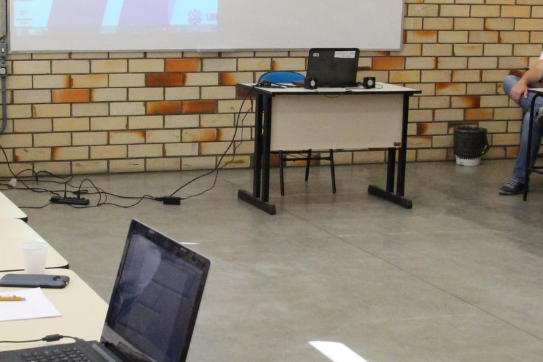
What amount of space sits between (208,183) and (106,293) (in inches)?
126

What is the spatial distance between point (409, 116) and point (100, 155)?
2.62 m

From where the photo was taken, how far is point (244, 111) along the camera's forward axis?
8.37 meters

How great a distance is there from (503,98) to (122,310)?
758 centimetres

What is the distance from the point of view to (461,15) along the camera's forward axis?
895 centimetres

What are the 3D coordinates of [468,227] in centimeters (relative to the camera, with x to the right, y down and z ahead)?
(120, 29, 655)

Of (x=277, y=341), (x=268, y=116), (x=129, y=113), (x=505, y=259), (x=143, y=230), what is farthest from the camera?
(x=129, y=113)

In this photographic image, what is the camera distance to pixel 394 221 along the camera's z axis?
666cm

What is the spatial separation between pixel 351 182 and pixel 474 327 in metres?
3.50

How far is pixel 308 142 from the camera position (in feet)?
23.0

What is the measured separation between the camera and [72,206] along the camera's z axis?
6.74m

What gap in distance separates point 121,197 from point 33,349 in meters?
5.13

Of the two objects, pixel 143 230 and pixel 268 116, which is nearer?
pixel 143 230

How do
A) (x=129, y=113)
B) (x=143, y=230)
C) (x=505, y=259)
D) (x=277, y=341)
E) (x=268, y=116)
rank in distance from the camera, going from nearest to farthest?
(x=143, y=230) < (x=277, y=341) < (x=505, y=259) < (x=268, y=116) < (x=129, y=113)

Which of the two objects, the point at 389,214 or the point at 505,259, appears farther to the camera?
the point at 389,214

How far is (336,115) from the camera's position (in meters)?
7.06

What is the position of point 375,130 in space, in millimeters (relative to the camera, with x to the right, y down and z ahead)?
(689, -331, 7147)

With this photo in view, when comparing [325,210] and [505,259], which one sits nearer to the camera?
[505,259]

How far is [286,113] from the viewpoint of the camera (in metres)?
6.92

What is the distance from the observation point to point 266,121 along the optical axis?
686 centimetres

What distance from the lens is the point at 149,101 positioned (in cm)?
810

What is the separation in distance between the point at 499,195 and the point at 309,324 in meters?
3.50

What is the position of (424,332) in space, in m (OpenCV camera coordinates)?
(0.64, 0.64, 4.45)
